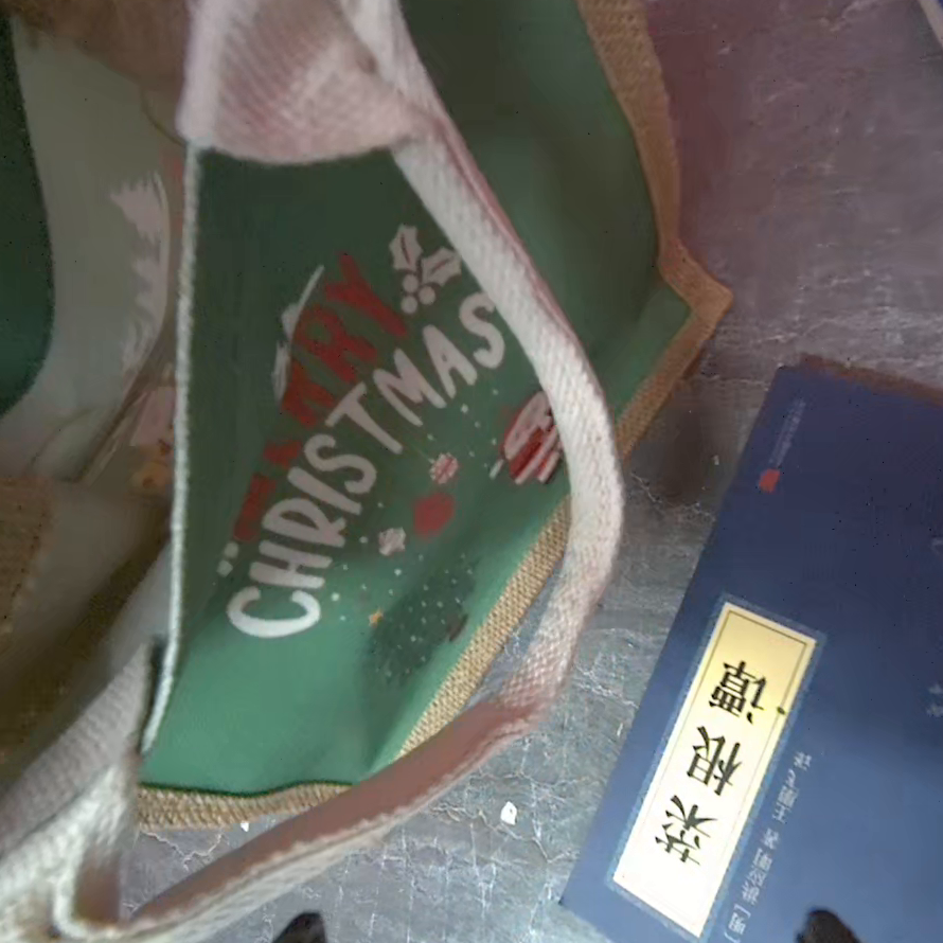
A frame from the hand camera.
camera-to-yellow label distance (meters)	0.240
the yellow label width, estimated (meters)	0.034
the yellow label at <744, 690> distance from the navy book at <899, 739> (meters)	0.048
